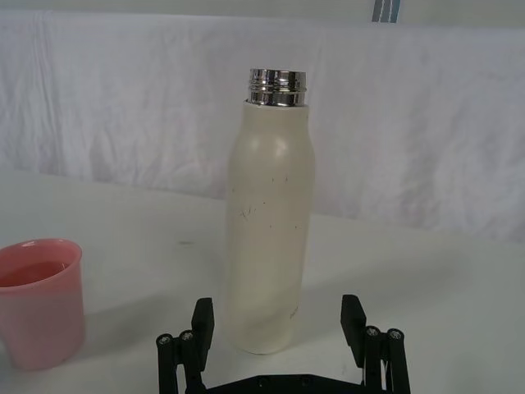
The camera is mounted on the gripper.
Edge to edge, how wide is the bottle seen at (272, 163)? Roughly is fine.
6 cm
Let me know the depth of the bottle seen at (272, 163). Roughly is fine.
21 cm
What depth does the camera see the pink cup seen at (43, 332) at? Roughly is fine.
23 cm
